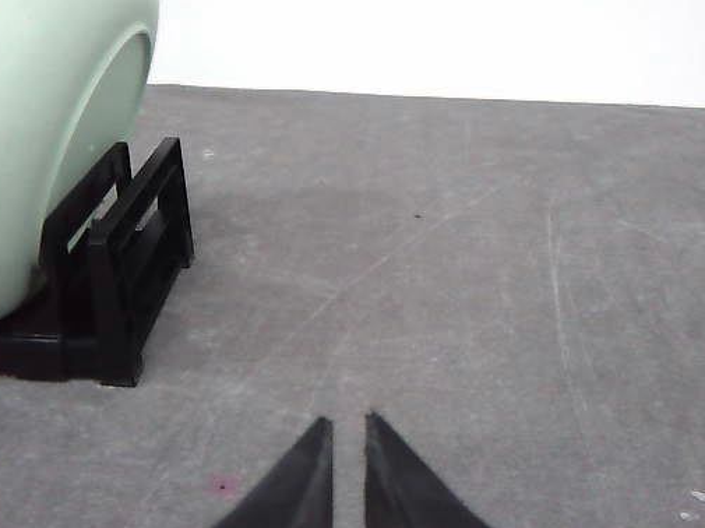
Please give distance of the green plate at (23, 134) from the spot at pixel (310, 16). No need to be exact.
The vector from the green plate at (23, 134) to the spot at pixel (310, 16) has a length of 503 mm.
Estimate depth: the green plate at (23, 134). No need to be exact.
Relative to the camera, the green plate at (23, 134) sits at a depth of 216 mm.
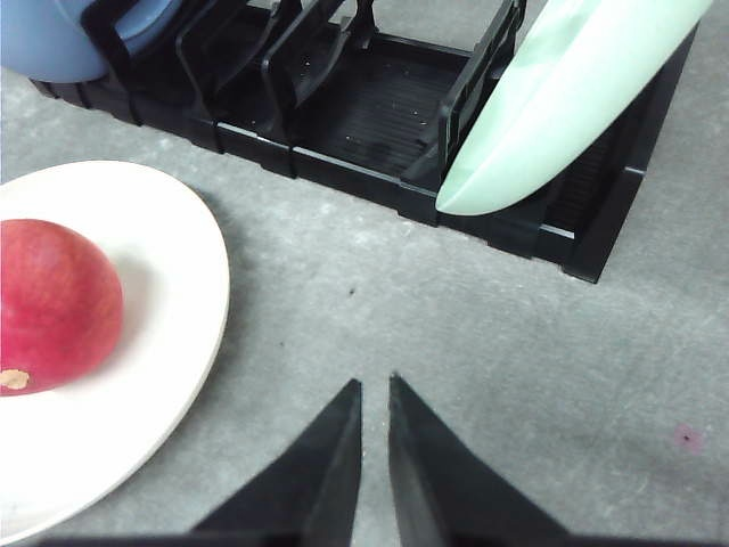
Please give distance of the white plate at (172, 285) from the pomegranate at (52, 307). No need to be exact.
The vector from the white plate at (172, 285) to the pomegranate at (52, 307) has a length of 66 mm.
Estimate depth: the white plate at (172, 285). No need to be exact.
Relative to the camera, the white plate at (172, 285) sits at a depth of 276 mm.
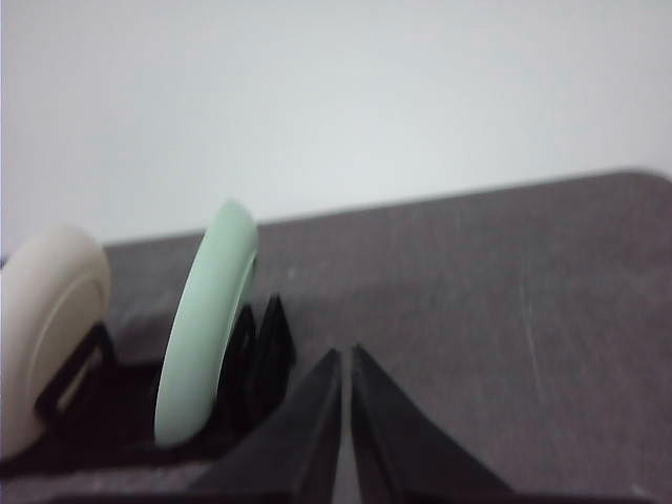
Please give distance of the spot at pixel (357, 297) from the pale green plate at (205, 326). No need to be exact.
The vector from the spot at pixel (357, 297) to the pale green plate at (205, 326) has a length of 276 mm.
Estimate depth: the pale green plate at (205, 326). No need to be exact.
Relative to the camera, the pale green plate at (205, 326) sits at a depth of 295 mm.
